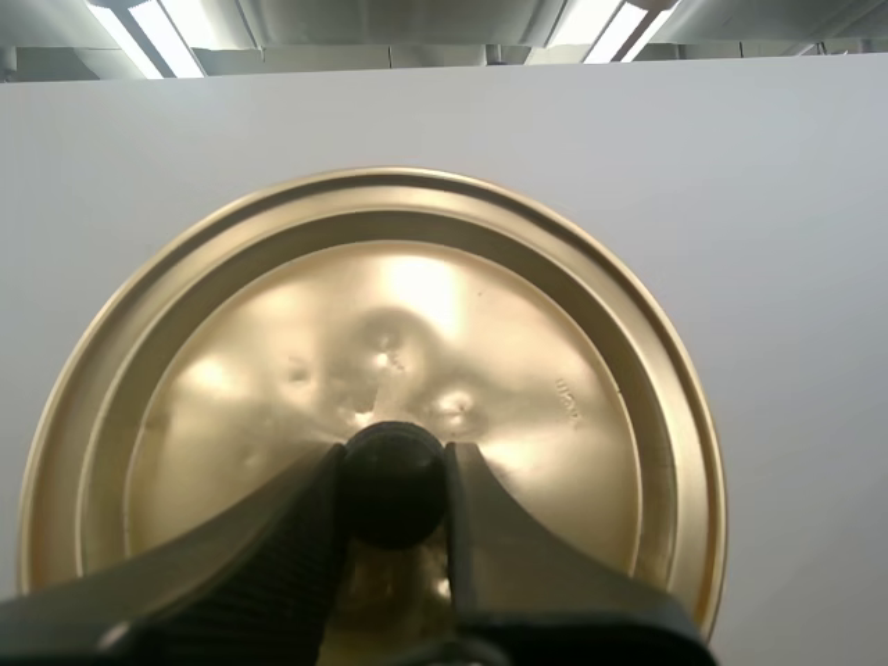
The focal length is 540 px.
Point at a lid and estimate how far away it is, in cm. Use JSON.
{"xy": [337, 304], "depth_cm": 14.9}
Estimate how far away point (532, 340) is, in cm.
15.0
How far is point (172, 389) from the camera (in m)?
0.15
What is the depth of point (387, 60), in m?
2.78
